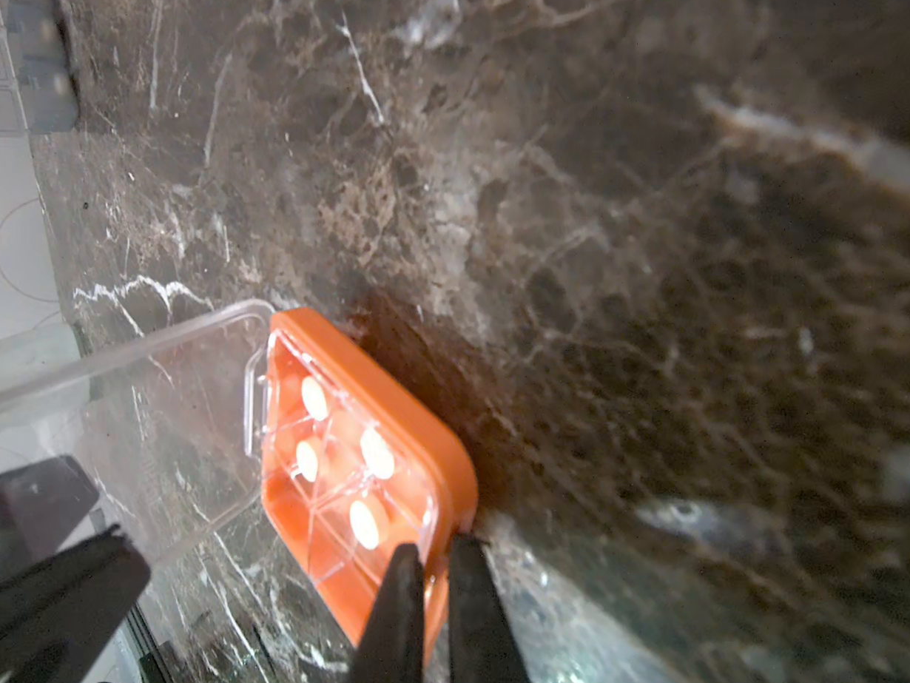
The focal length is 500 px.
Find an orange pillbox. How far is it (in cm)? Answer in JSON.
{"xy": [366, 468], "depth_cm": 12.2}
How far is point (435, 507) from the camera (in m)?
0.090
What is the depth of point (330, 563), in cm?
13.1
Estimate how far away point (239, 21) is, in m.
0.143
